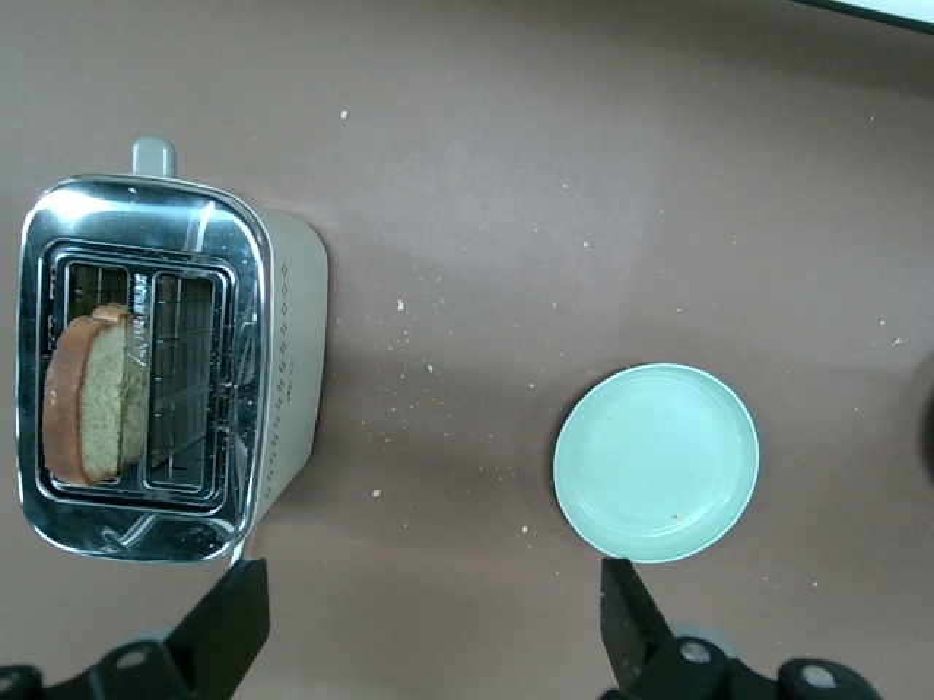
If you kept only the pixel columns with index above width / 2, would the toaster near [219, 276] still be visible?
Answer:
no
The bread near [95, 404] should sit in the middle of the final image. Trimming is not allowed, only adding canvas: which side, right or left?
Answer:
left
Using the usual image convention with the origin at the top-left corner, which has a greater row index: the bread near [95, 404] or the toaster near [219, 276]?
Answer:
the bread
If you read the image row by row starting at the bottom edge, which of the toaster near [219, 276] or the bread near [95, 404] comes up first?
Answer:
the bread
